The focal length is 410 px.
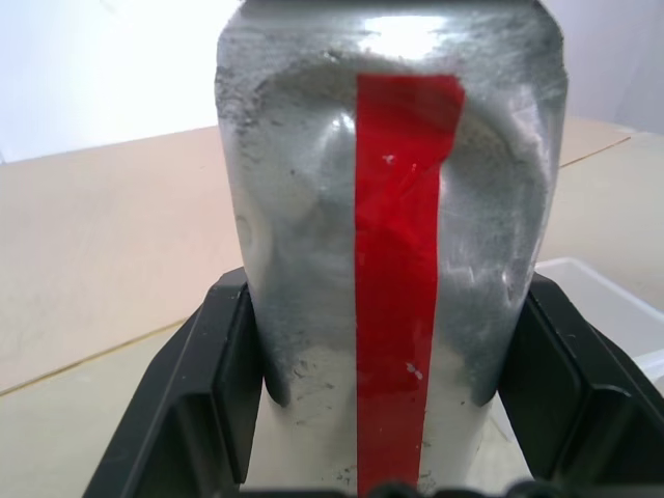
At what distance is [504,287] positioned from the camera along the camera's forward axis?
63 mm

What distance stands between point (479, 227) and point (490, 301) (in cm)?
1.3

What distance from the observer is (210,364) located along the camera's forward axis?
0.063 meters

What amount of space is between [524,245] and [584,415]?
0.028 m

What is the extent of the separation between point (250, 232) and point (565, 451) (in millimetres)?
61

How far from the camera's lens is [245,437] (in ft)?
0.237

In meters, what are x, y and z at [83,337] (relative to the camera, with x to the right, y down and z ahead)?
(-0.163, 0.057, 0.265)

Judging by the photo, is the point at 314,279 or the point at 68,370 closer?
the point at 314,279

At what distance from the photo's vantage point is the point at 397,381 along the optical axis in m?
0.067

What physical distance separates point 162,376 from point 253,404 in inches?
0.83

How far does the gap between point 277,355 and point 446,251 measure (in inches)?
1.36

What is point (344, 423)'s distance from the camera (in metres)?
0.073

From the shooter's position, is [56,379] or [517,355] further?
[56,379]

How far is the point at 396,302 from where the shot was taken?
61 millimetres

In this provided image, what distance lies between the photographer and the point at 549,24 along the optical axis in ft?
0.190

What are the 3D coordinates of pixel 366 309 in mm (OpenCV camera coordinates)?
(5, 9, 61)

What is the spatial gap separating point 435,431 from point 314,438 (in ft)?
0.074

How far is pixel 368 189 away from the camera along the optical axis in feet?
0.185

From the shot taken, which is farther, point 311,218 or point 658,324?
point 658,324

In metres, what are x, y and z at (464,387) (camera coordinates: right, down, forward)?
(0.023, 0.024, 0.072)

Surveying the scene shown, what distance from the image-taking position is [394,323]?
62 millimetres
